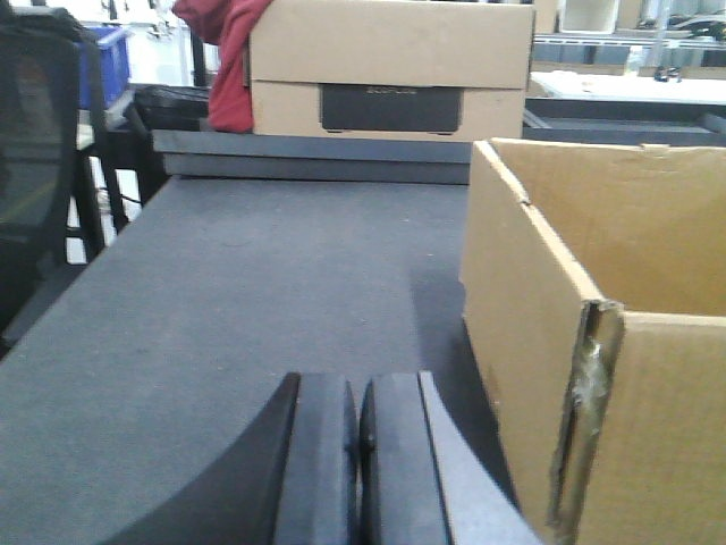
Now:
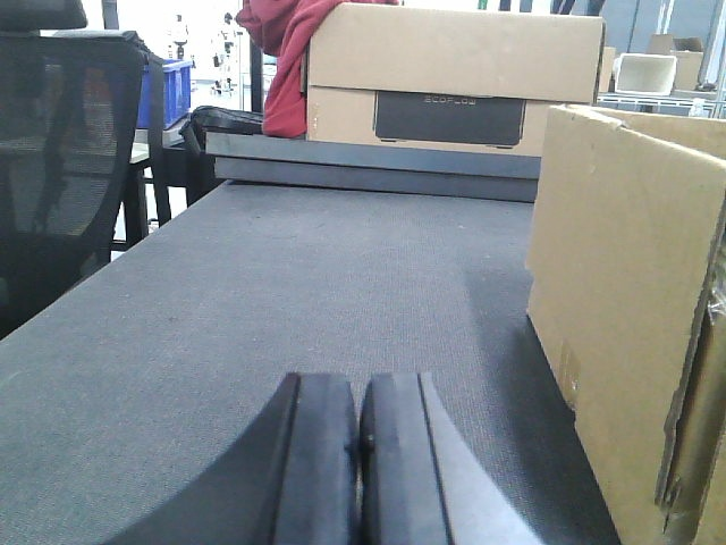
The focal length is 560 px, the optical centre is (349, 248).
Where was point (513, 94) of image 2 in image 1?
[451, 83]
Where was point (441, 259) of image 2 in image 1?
[387, 261]
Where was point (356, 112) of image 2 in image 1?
[301, 105]
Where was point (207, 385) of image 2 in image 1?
[181, 422]
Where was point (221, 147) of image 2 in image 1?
[169, 143]
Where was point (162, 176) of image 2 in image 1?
[109, 158]
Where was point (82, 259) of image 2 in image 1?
[38, 257]
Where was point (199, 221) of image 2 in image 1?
[154, 230]
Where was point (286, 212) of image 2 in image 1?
[239, 213]
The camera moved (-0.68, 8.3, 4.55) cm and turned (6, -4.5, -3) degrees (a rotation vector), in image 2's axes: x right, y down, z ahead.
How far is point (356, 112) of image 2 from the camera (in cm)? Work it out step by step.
Match in image 1: (301, 105)
Lens distortion: small
Corrected for the turn = (301, 105) rotated by (-6, 4.5, 3) degrees = (352, 165)
Disparity in y = 165 − 112 = 53 px
Pixels from centre = 165 − 248 = -83 px
Depth = (focal length × move down − pixels from centre × move ahead) ÷ disparity = (560 × 8.3 − (-83) × 4.55) ÷ 53 = (4648 − (-377.65)) ÷ 53 = 5025.65 ÷ 53 = 94.8 cm
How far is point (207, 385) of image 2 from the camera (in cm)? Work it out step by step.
Match in image 1: (181, 422)
Lens distortion: small
Corrected for the turn = (181, 422) rotated by (-6, 4.5, 3) degrees = (212, 476)
Disparity in y = 476 − 385 = 91 px
Pixels from centre = 476 − 248 = 228 px
Depth = (focal length × move down − pixels from centre × move ahead) ÷ disparity = (560 × 8.3 − 228 × 4.55) ÷ 91 = (4648 − 1037.4) ÷ 91 = 3610.6 ÷ 91 = 39.7 cm
